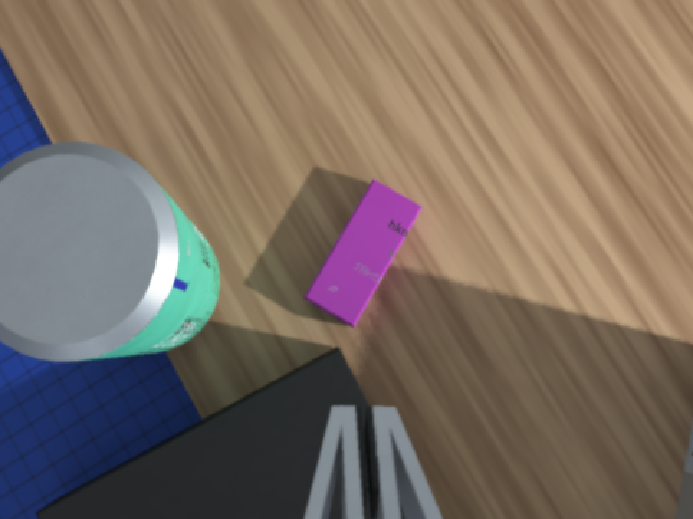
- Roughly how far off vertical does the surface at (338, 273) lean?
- 90 degrees.
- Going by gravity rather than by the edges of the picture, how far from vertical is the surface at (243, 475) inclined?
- 90 degrees.
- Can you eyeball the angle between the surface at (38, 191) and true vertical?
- 90 degrees.
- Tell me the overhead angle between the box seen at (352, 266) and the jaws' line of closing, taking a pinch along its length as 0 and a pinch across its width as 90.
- 60 degrees.
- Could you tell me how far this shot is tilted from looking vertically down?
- 6 degrees.
